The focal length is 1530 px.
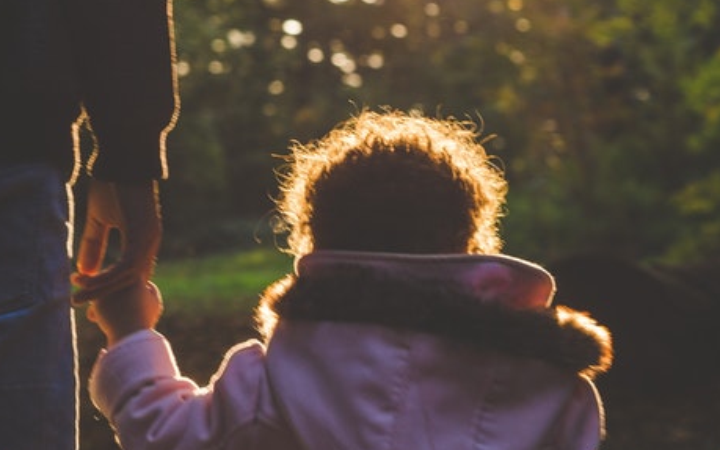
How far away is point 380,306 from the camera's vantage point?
2.40 meters

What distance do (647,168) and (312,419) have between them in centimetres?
1662

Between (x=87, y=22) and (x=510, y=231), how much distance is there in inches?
677

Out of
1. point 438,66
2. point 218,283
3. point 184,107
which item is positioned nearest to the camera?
point 218,283

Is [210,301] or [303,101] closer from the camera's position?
[210,301]

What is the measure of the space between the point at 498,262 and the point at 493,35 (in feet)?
93.1

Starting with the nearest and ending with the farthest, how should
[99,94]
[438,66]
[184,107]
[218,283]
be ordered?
1. [99,94]
2. [218,283]
3. [184,107]
4. [438,66]

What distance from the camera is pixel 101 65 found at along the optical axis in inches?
88.8

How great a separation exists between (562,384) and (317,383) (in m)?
0.39

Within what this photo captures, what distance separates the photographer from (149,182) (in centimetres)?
234

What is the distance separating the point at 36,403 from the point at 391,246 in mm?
696

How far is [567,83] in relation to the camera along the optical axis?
59.6 ft

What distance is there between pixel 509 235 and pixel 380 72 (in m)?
18.8

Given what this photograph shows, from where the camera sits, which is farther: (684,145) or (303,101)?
(303,101)

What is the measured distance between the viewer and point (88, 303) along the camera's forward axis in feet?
8.31

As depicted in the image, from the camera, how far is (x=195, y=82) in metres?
27.5

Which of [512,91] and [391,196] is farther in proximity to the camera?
[512,91]

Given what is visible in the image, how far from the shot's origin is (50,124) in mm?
2171

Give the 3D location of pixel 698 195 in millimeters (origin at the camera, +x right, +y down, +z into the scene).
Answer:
(3043, -269, 13755)

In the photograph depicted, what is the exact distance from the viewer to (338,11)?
36.6m

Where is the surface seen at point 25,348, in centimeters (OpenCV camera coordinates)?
(-46, 17, 208)

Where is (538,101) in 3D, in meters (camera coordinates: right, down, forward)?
(2.17, -1.50, 18.51)

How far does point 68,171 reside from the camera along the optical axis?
7.39ft
